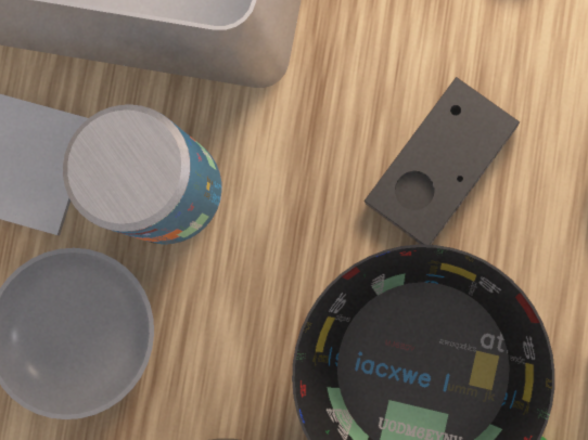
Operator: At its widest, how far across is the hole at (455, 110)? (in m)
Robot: 0.007
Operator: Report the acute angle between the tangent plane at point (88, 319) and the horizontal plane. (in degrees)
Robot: 0
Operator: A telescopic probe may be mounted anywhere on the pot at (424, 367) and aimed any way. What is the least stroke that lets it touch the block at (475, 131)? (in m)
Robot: 0.014
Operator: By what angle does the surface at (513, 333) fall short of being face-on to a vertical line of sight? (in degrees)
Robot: 75
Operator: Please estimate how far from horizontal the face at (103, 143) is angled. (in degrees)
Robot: 0
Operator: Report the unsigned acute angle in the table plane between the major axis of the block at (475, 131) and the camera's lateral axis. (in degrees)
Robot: 53
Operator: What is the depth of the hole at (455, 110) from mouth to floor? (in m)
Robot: 0.010
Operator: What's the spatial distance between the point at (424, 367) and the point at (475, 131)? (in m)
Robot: 0.157
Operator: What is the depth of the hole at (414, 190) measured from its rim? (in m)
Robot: 0.007
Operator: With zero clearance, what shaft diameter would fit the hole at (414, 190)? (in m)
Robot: 0.026
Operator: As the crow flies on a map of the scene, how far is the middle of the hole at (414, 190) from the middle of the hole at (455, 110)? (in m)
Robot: 0.059
